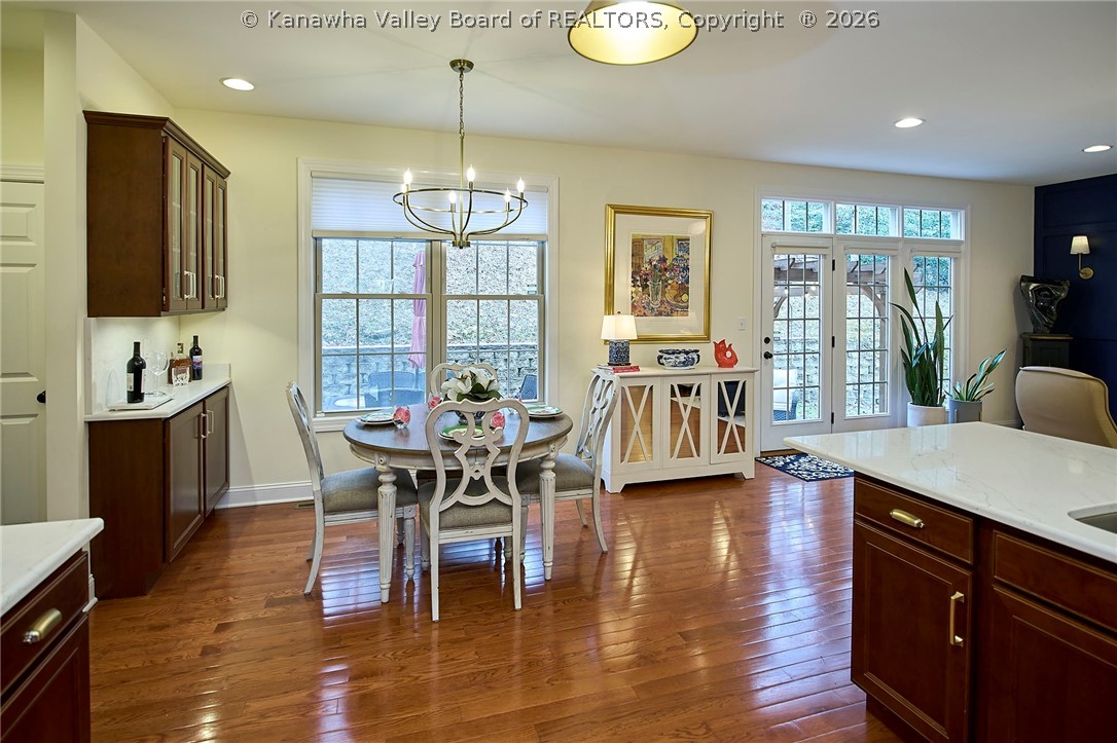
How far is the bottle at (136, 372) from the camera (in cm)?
275.4
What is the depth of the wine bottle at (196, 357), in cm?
357.0
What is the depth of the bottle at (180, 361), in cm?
351.7
